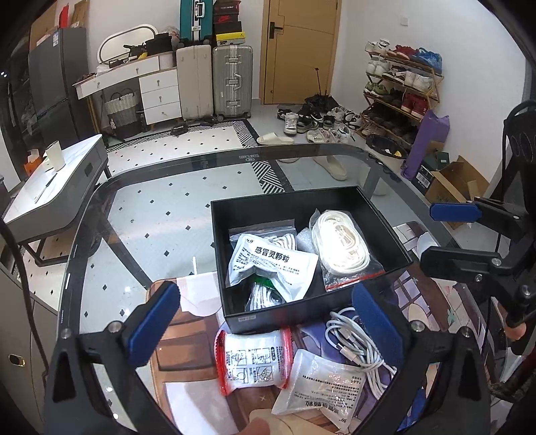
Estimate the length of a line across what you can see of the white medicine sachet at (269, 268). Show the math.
Real size ≈ 7.8 cm
Endpoints: (231, 257), (310, 281)
Size in the image = √((310 - 231)² + (281 - 257)²) = 83 px
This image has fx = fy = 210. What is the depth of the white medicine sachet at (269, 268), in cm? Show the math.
Depth = focal length · real size / size in the image = 210 · 7.8 / 83 = 19.7 cm
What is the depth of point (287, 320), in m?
0.160
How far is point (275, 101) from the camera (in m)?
2.111
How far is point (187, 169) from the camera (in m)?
0.403
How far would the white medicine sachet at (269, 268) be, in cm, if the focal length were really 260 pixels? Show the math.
Depth = focal length · real size / size in the image = 260 · 7.8 / 83 = 24.4 cm
